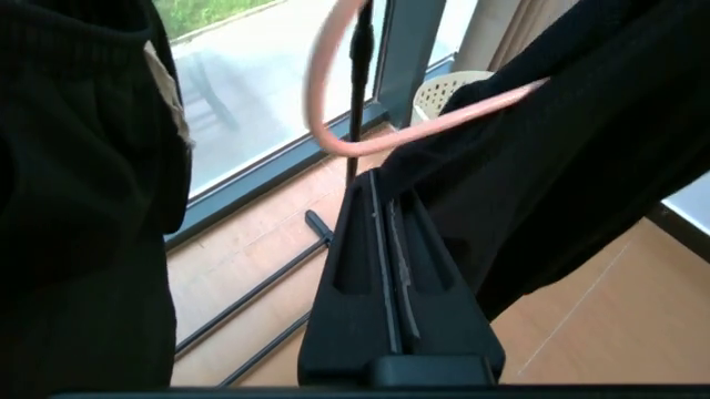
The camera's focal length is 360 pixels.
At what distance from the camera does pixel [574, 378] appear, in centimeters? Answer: 112.9 centimeters
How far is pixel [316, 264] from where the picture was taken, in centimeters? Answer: 126.5 centimeters
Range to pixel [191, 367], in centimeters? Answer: 106.4 centimeters
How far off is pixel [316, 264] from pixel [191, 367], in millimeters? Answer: 490 millimeters
